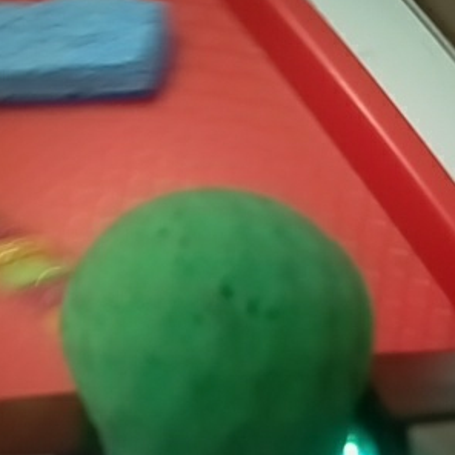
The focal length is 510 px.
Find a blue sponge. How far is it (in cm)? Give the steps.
Location: (91, 45)
Edge pixels: (45, 0), (51, 100)
Span in pixels = √((51 - 45)² + (100 - 0)²) = 100 px
Actual span ≈ 3.0 cm
Depth = focal length · actual span / span in pixels = 510 · 3.0 / 100 = 15.3 cm
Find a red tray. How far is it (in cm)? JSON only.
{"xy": [268, 109], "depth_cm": 16.7}
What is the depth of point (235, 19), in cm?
17.0
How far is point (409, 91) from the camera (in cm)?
17.1
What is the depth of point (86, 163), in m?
0.162
